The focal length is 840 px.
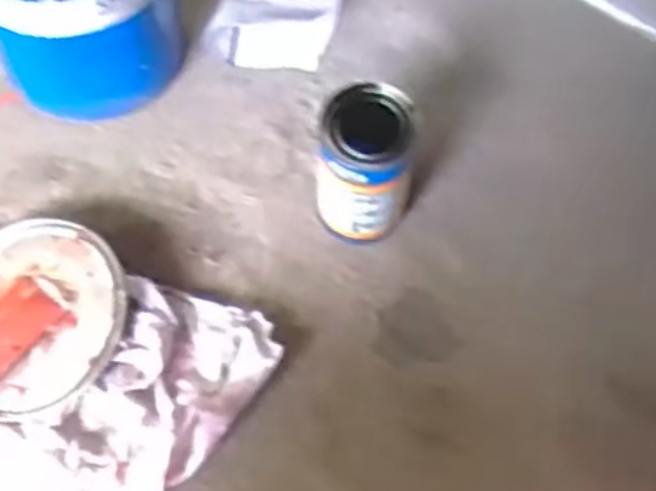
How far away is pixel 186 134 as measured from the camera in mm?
726

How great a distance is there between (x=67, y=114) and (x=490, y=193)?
0.368 m

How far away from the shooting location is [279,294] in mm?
683

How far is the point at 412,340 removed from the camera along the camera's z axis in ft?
2.203

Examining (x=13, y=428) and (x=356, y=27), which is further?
(x=356, y=27)

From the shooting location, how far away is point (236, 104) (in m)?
0.749

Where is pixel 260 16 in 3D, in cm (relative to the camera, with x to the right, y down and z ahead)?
(-5.8, -20.0, 73.4)

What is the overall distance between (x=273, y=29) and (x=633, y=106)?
0.328 meters

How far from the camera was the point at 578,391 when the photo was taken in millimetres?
648

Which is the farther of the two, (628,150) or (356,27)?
(356,27)

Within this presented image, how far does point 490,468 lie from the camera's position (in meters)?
0.621

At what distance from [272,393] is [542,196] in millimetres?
287

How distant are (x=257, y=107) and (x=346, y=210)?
15.6 centimetres

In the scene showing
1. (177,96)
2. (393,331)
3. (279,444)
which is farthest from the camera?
(177,96)

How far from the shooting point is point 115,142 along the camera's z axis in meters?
0.718

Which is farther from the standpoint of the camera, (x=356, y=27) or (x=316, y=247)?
(x=356, y=27)

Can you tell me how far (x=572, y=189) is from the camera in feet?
2.335

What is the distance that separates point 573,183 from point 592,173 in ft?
0.057

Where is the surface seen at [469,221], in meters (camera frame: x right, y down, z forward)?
(0.120, -0.020, 0.713)

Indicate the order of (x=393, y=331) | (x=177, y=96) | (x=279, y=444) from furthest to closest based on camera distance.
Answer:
(x=177, y=96)
(x=393, y=331)
(x=279, y=444)

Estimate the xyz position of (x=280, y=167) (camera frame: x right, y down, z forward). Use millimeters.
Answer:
(-40, -67, 723)

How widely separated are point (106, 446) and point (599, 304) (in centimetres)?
39.8

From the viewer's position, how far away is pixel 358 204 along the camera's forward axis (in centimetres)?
63.4
